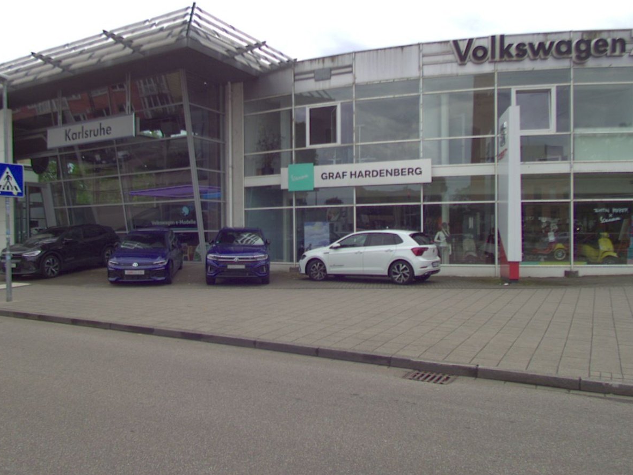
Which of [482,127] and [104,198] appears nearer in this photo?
[482,127]

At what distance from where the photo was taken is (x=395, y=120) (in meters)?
18.5

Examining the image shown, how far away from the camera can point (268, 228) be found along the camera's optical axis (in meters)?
21.0

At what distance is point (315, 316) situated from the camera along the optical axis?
955cm

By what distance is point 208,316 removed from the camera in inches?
373

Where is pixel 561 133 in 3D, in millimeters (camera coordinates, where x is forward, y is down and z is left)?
(17011, -3041, -7332)

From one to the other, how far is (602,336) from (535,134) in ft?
33.9

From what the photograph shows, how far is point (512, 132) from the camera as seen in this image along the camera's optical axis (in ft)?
48.6

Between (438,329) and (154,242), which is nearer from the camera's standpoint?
(438,329)

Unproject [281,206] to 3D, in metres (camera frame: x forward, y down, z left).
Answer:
(21.66, -1.21, 1.47)

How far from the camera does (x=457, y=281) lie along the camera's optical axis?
15.9 m

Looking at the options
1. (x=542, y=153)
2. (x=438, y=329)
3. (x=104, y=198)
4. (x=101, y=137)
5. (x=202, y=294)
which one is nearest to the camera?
(x=438, y=329)

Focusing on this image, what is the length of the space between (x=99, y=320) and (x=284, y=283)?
663 cm

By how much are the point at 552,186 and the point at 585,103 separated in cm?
394

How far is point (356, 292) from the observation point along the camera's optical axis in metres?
13.0

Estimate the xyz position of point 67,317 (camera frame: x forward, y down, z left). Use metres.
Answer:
(9.48, 1.45, 4.59)

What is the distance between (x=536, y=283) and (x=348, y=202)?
893 cm

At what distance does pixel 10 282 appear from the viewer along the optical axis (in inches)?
645

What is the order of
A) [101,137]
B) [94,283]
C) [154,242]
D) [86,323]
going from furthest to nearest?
1. [101,137]
2. [154,242]
3. [94,283]
4. [86,323]

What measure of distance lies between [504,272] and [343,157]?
6870mm

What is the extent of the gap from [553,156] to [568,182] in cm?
132

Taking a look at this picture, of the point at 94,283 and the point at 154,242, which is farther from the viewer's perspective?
the point at 154,242

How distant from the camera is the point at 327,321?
29.5ft
